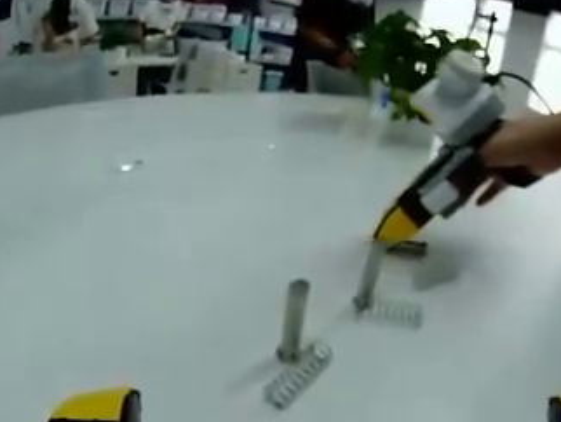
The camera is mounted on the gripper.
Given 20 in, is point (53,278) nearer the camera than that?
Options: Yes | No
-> Yes
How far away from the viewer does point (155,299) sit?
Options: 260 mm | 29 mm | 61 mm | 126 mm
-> 260 mm
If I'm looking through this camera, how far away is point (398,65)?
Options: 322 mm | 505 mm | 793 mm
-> 793 mm
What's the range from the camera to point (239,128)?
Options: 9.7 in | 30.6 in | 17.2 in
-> 30.6 in
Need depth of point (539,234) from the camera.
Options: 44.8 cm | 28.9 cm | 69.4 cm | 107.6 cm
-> 44.8 cm
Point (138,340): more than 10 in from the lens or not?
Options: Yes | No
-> No
